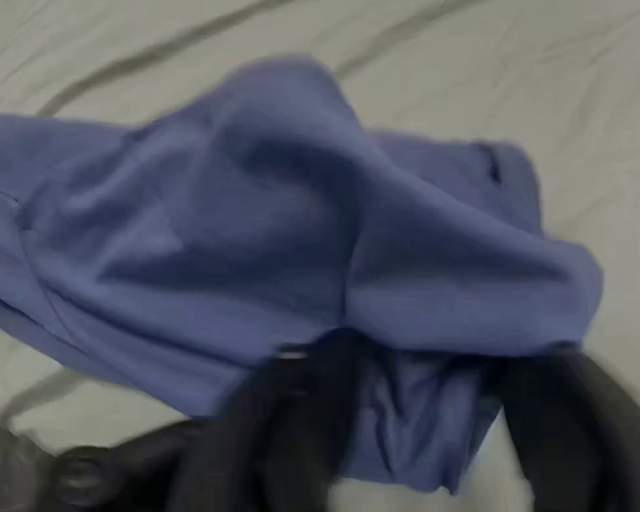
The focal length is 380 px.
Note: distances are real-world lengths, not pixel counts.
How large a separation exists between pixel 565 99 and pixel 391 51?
11.4 cm

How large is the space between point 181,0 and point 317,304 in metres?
0.250

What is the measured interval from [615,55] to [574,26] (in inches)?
1.55

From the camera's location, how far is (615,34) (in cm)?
18.8

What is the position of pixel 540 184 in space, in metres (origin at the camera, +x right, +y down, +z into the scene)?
(0.110, -0.033, 0.163)

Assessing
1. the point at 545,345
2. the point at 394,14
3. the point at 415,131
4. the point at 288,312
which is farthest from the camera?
the point at 394,14

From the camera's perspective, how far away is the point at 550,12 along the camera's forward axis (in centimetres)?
19.9

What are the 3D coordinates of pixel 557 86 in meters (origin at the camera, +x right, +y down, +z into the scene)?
(0.143, -0.101, 0.179)

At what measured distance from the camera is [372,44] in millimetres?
201

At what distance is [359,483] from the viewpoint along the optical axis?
0.139m

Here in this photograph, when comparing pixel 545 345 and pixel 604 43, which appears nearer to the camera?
pixel 545 345

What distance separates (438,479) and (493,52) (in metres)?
0.234

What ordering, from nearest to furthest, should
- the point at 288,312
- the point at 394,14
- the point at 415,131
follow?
the point at 288,312 → the point at 415,131 → the point at 394,14

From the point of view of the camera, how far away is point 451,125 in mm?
179

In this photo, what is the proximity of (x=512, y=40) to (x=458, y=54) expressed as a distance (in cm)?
4.5

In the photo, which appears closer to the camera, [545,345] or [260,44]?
[545,345]

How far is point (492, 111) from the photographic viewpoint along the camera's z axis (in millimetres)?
179

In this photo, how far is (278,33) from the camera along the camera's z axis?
0.698 feet

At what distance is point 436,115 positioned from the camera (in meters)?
0.182

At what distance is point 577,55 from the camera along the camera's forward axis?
18.5 cm

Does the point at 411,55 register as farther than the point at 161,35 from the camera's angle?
No

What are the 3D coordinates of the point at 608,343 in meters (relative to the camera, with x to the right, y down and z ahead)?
(0.127, 0.049, 0.137)

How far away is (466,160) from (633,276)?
0.350 feet
